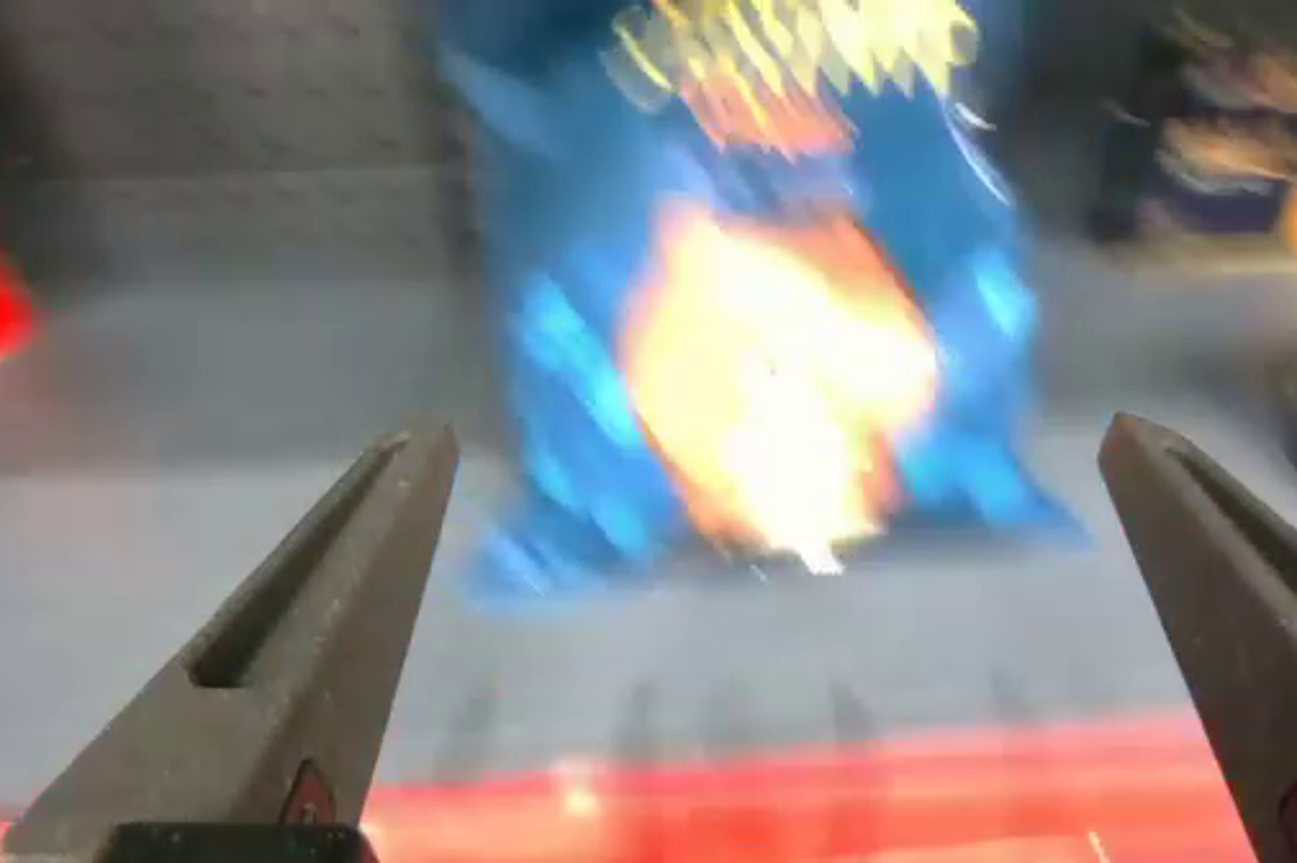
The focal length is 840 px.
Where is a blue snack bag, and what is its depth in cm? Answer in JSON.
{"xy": [748, 209], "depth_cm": 24.9}
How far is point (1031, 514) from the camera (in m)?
0.30
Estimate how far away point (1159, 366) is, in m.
0.38
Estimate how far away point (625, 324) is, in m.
0.26
